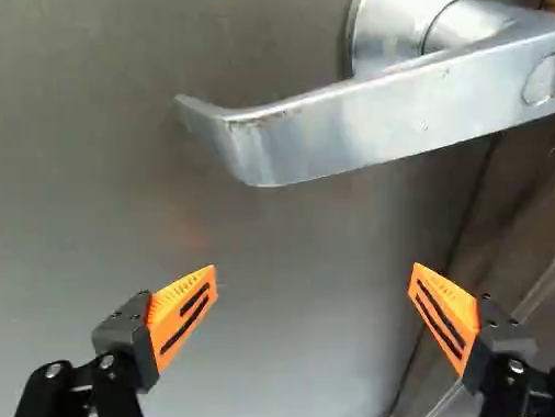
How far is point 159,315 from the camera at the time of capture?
0.133m

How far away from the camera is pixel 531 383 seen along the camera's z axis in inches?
3.43

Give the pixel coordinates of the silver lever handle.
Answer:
[385,113]

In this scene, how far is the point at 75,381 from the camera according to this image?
0.358ft

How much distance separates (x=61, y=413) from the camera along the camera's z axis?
10.2 cm
